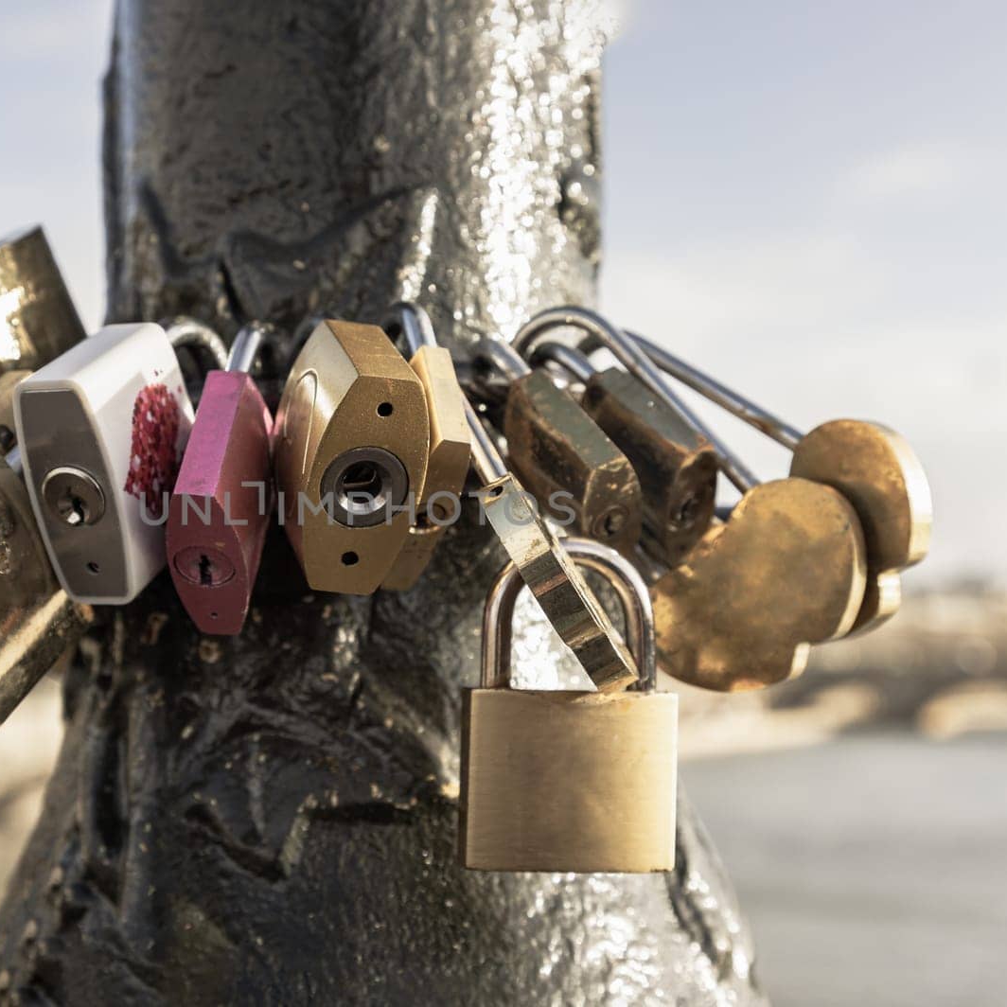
Any idea how wide the dark bronze padlock at (568, 751) is?
4.1 centimetres
depth from camera for the dark bronze padlock at (568, 751)
33.8 centimetres
How far should the jaws open to grab the padlock at (748, 562)?
4.6 centimetres
Estimate the actual length of the dark bronze padlock at (568, 751).
6.4 centimetres
Before I go further, how long is the lock body at (350, 454)?
5.0 centimetres
Give an estimate of the overall length of the padlock at (748, 562).
8.6 centimetres
